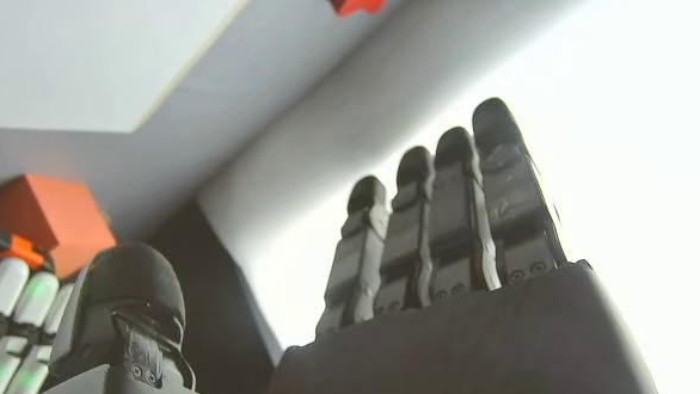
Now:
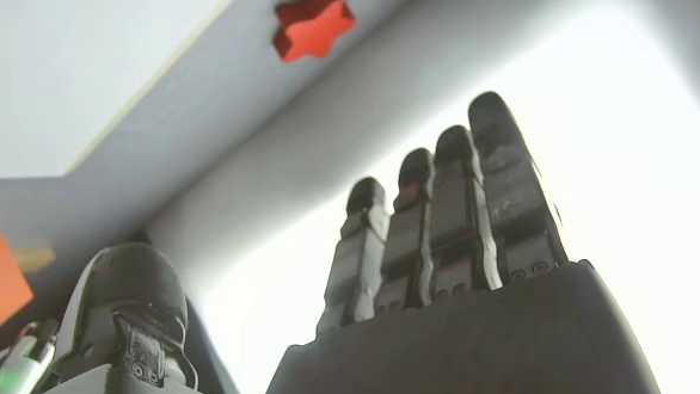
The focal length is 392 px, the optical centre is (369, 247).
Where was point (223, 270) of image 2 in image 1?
[272, 233]
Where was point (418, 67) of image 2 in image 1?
[470, 21]
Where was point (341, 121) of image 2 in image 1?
[389, 80]
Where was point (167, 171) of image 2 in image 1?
[222, 133]
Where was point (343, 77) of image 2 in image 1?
[393, 35]
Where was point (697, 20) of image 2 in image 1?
out of view
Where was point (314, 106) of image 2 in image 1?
[363, 67]
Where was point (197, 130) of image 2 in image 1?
[252, 90]
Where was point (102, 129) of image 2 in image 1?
[168, 83]
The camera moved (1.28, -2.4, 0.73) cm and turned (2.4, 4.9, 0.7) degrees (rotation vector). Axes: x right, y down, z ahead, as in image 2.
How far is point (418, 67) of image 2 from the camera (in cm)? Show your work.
Same point in image 1: (470, 21)
Lens distortion: small
Corrected for the turn = (470, 21) rotated by (-2.4, -4.9, -0.7) degrees = (431, 45)
Disparity in y = 45 - 67 = -22 px
Pixels from centre = 45 - 247 = -202 px
Depth = (focal length * move down - pixels from centre * move ahead) / disparity = (392 * (-2.4) - (-202) * 0.73) / (-22) = (-940.8 - (-147.46)) / (-22) = -793.34 / (-22) = 36.1 cm
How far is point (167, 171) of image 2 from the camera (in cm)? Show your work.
Same point in image 1: (222, 133)
Lens distortion: small
Corrected for the turn = (222, 133) rotated by (-2.4, -4.9, -0.7) degrees = (183, 149)
Disparity in y = 149 - 171 = -22 px
Pixels from centre = 149 - 247 = -98 px
Depth = (focal length * move down - pixels from centre * move ahead) / disparity = (392 * (-2.4) - (-98) * 0.73) / (-22) = (-940.8 - (-71.54)) / (-22) = -869.26 / (-22) = 39.5 cm
